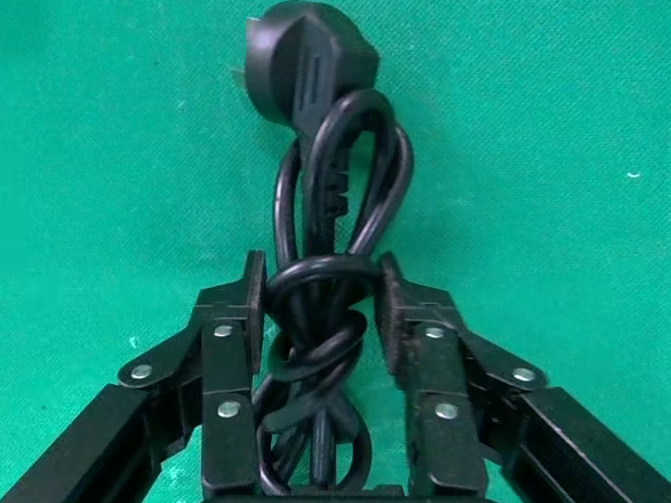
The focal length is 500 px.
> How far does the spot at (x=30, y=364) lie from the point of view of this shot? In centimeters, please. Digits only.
19.1
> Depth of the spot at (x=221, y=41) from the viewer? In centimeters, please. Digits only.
17.3
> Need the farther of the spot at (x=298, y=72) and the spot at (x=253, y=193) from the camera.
spot at (x=253, y=193)
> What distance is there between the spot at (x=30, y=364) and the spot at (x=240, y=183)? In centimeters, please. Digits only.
11.5
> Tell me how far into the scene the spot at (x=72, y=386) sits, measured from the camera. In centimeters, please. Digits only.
19.3
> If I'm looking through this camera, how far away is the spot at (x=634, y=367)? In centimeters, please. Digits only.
19.2
